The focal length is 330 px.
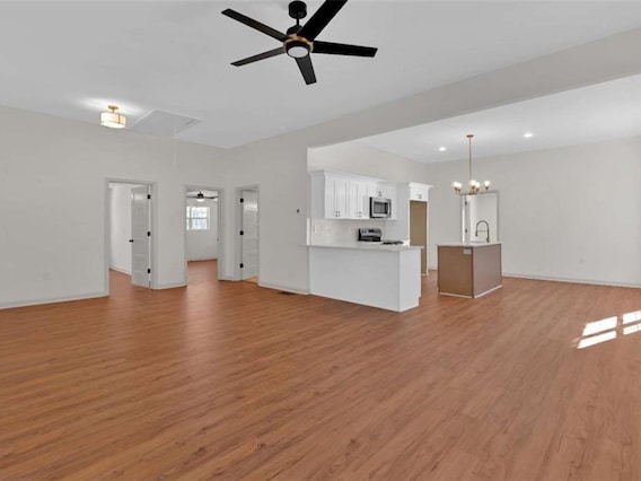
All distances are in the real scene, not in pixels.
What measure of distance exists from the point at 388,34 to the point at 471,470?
3.35 m

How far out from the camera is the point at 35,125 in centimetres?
512

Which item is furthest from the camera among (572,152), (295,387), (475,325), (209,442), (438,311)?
(572,152)

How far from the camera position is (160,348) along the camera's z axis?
3.32 metres

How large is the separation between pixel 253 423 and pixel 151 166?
5890 mm

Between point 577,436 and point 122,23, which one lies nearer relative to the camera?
point 577,436

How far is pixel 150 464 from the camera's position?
1682 mm

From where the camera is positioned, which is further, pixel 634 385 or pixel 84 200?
pixel 84 200

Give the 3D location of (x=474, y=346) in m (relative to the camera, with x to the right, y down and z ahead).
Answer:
(1.58, 1.08, 3.43)

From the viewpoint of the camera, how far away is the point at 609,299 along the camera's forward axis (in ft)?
18.1

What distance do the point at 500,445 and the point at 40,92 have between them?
616cm

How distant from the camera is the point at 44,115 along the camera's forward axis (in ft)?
17.1

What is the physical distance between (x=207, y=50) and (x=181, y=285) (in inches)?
194

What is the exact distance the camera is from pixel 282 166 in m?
6.41

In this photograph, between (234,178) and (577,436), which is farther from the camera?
(234,178)

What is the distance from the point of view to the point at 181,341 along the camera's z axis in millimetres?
3519

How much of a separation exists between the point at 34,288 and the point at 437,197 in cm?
896

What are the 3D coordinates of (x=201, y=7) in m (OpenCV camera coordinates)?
(-0.97, -1.89, 2.68)

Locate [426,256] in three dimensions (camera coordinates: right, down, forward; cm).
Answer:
(269, 42, 853)

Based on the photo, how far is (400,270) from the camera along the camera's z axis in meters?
4.68

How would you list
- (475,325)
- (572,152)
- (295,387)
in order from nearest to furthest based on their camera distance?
(295,387) < (475,325) < (572,152)

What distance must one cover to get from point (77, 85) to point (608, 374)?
6.36m

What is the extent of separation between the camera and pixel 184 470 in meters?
1.64
